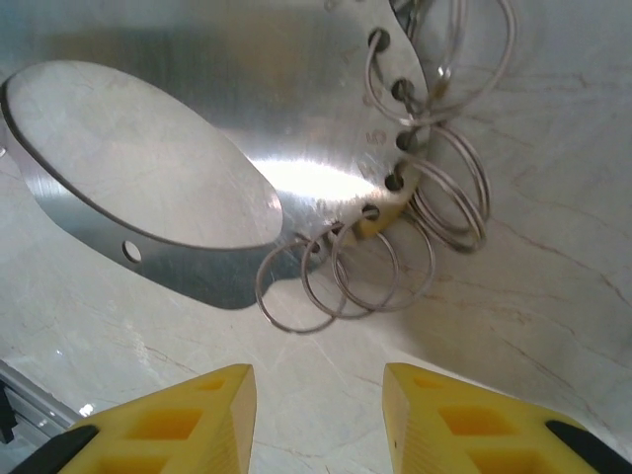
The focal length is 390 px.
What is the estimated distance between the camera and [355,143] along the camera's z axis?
85mm

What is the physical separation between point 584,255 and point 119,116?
12.3cm

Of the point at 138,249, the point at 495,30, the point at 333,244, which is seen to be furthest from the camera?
the point at 138,249

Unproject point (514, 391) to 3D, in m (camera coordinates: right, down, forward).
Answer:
(0.048, 0.036, 0.091)

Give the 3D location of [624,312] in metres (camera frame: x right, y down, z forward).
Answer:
(0.060, 0.014, 0.074)

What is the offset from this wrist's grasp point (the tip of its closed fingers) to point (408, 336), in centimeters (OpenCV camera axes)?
(2.3, -1.0, 0.6)

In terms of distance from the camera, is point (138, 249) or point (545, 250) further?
point (138, 249)

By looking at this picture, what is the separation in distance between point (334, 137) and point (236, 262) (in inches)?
1.99

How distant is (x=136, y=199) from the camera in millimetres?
126

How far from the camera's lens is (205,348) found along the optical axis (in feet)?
0.47

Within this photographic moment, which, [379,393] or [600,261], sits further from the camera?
[379,393]

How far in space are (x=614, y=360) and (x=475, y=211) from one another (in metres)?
0.04

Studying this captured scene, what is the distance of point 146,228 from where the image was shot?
13.0 centimetres

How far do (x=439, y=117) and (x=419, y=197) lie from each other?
0.02 metres

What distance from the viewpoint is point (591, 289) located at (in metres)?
0.07

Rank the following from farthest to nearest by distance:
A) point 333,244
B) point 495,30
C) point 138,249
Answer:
point 138,249 → point 333,244 → point 495,30

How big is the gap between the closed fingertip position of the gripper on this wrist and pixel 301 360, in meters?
0.03

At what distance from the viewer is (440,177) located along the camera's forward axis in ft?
0.26

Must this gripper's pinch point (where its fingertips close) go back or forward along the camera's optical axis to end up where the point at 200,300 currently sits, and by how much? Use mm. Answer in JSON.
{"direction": "forward", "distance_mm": 39}

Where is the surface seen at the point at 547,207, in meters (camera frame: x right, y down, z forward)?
(0.045, -0.006, 0.073)

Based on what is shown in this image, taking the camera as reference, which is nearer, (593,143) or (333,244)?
(593,143)

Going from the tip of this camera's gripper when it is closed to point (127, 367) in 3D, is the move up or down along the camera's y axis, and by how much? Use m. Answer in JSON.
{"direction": "down", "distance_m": 0.024}

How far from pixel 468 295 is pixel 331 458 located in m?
0.09

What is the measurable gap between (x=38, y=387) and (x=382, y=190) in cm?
26.7

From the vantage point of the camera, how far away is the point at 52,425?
0.26 meters

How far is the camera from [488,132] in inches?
2.85

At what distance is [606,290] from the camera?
74 millimetres
